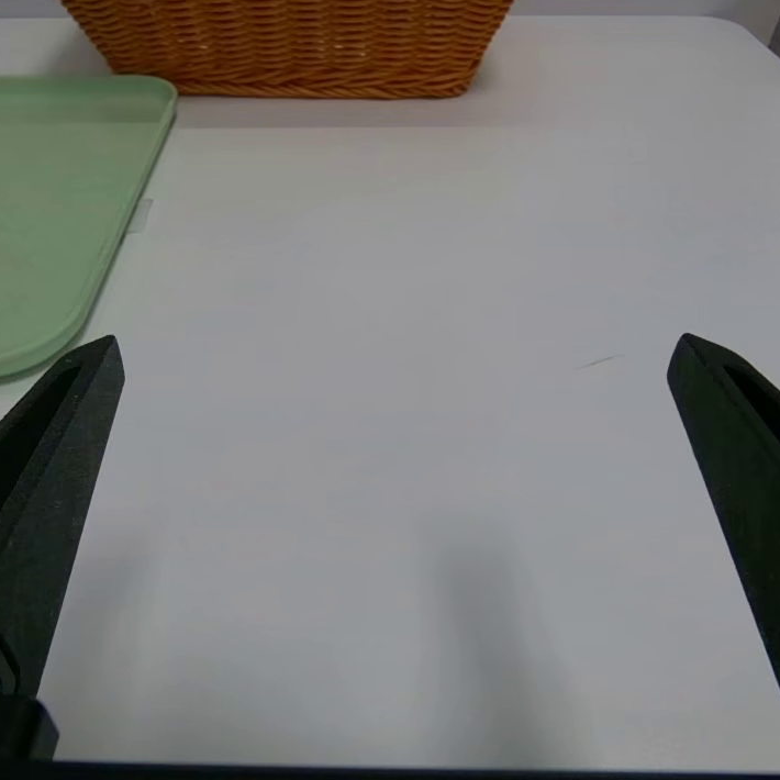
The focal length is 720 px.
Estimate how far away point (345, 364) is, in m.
0.27
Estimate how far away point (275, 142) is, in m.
0.40
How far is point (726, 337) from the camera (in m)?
0.28
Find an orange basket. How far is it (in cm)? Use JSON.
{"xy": [241, 42], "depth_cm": 41.4}
